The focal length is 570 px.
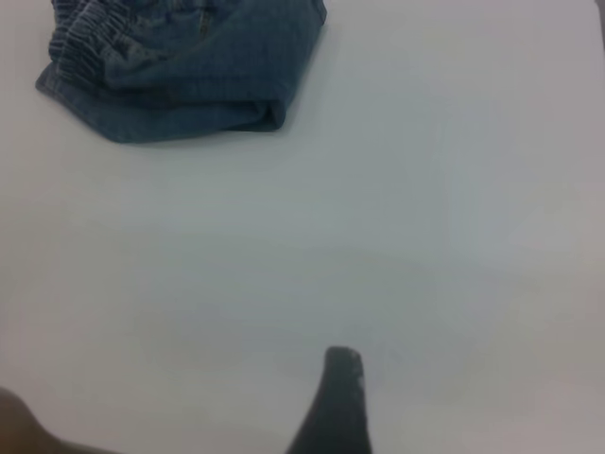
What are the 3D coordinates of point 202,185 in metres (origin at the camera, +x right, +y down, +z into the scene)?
(-0.083, -0.041, 0.506)

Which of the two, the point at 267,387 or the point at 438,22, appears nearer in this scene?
the point at 267,387

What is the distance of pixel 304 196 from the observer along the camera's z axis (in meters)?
0.497

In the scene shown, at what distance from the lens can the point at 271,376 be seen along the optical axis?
41.1 centimetres

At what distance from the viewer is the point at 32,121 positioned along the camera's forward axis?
1.814 feet

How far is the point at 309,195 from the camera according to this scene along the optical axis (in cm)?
49.7

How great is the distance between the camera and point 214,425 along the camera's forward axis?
0.394m

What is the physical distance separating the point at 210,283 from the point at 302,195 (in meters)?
0.112

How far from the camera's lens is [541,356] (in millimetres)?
415

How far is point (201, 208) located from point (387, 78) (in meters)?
0.231

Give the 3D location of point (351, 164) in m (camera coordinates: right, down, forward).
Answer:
(0.048, -0.061, 0.515)

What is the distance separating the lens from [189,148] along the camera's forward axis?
530 millimetres

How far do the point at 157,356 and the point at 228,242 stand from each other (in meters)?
0.107

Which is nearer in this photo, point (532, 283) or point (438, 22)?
point (532, 283)

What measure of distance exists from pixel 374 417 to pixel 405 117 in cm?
28.3

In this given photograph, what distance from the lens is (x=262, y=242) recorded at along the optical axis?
47.3 centimetres
